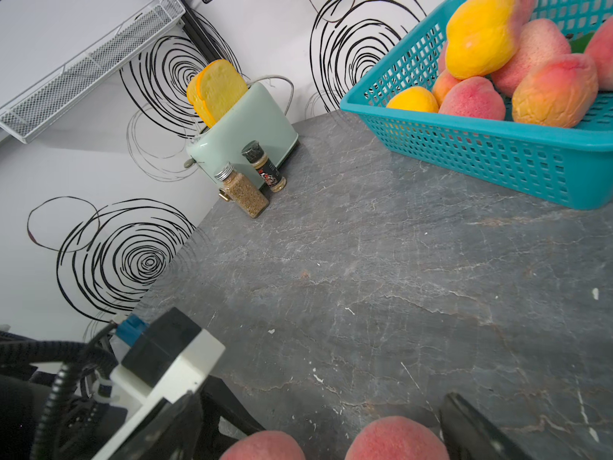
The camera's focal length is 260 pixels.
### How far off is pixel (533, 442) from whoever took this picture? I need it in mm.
159 millimeters

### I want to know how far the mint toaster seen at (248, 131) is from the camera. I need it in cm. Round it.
57 centimeters

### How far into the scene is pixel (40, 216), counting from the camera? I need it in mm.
594 millimeters

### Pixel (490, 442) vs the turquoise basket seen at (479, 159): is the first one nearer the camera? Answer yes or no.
Yes

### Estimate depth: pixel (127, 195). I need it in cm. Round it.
69 centimeters

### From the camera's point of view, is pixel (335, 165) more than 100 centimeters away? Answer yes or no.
No

